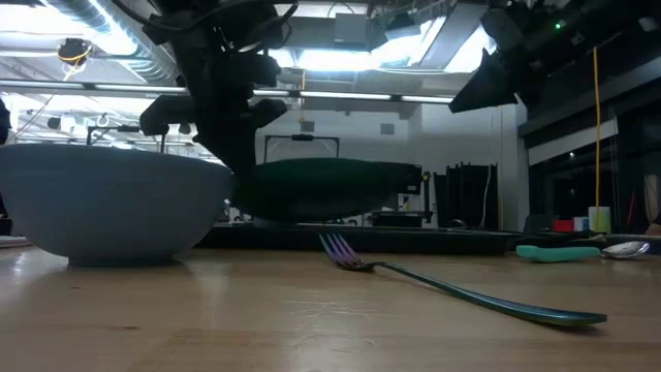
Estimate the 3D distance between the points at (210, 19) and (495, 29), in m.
0.317
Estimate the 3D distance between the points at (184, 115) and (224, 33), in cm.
13.4
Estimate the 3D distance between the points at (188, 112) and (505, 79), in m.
0.335
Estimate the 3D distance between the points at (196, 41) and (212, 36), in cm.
2.1
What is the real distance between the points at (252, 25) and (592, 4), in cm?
35.7
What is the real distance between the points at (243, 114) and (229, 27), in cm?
9.7
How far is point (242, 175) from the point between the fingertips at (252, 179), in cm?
1.3
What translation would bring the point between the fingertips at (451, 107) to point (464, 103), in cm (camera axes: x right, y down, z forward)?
0.9, -0.1, -1.8
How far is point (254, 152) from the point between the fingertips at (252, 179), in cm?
3.2
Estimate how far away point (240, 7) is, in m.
0.381
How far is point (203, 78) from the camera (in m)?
0.373
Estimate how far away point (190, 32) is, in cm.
37.5
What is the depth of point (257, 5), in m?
0.383
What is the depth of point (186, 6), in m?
0.408
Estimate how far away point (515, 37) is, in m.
0.317
